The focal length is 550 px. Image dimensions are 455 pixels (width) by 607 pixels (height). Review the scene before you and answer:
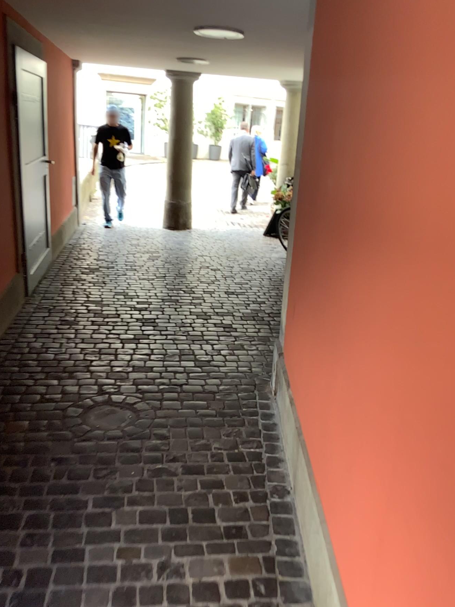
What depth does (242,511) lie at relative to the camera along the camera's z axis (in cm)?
209

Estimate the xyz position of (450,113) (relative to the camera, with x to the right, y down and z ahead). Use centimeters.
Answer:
(37, -31, 91)

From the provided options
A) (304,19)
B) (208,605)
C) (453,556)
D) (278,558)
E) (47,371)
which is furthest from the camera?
(304,19)

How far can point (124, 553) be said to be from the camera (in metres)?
1.84

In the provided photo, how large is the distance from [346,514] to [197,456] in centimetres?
109

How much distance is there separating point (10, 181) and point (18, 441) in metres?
1.99

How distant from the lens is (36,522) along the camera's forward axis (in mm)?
1938

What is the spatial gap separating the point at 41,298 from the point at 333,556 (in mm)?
3546

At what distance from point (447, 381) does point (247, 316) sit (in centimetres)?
355

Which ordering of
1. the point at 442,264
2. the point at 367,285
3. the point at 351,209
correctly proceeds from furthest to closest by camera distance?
the point at 351,209, the point at 367,285, the point at 442,264

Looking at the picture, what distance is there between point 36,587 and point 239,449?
1066mm

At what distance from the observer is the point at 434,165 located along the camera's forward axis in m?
0.97

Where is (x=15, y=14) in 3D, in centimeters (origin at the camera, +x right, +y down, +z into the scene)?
(-147, -200, 384)

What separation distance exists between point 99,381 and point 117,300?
5.22 feet

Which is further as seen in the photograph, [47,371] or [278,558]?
[47,371]

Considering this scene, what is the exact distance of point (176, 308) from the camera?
4471mm

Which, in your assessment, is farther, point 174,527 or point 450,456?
point 174,527

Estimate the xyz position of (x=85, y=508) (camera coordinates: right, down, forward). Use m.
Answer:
(-0.52, 0.76, 2.03)

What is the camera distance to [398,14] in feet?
3.99

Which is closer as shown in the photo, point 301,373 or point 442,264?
point 442,264

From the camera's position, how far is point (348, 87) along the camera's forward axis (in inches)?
65.9

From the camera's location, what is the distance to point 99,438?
2494mm

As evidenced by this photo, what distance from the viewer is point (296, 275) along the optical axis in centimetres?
223
